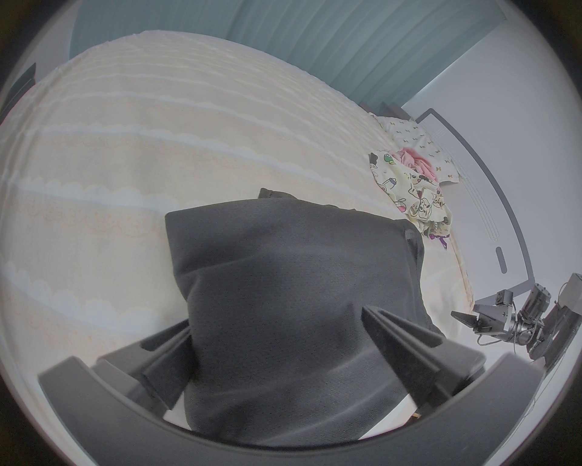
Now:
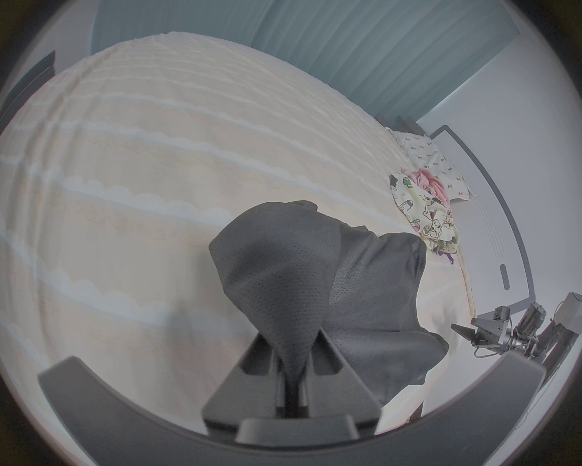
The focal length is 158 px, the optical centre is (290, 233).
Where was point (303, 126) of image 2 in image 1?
[260, 101]
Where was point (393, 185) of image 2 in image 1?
[373, 163]
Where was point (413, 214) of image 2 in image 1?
[397, 193]
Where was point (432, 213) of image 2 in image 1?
[419, 192]
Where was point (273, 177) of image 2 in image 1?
[203, 149]
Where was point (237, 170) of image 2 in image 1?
[160, 145]
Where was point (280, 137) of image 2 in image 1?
[225, 111]
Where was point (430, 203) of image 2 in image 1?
[417, 181]
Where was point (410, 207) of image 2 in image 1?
[394, 185]
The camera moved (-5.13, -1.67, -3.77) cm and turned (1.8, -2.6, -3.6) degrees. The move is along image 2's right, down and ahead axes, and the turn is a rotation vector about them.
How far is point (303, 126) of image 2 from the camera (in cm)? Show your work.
Match in image 1: (260, 101)
Lens distortion: too large to triangulate
Estimated depth ≈ 26.1 cm
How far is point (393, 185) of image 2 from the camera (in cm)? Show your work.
Match in image 1: (373, 163)
Lens distortion: too large to triangulate
Estimated depth ≈ 36.9 cm
